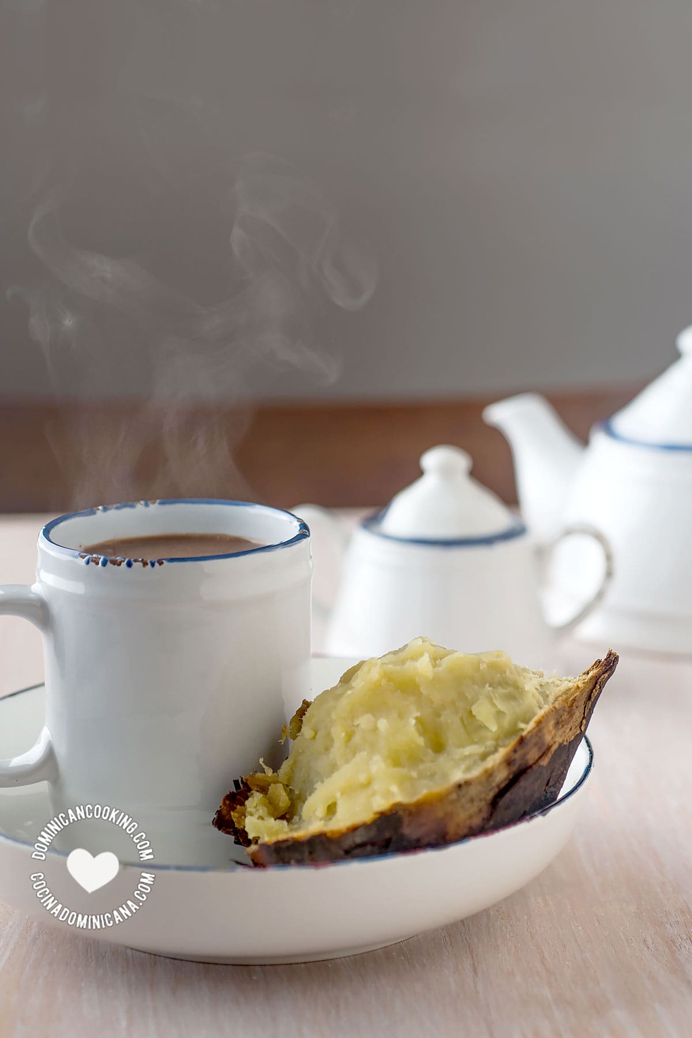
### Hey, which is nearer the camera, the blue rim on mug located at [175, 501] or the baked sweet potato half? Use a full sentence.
Of the blue rim on mug located at [175, 501] and the baked sweet potato half, the lower depth value goes to the baked sweet potato half.

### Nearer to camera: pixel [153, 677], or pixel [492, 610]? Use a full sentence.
Out of pixel [153, 677] and pixel [492, 610], closest to the camera is pixel [153, 677].

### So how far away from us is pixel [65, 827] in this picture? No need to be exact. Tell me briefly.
The range from the camera to pixel [65, 827] is 49 cm.

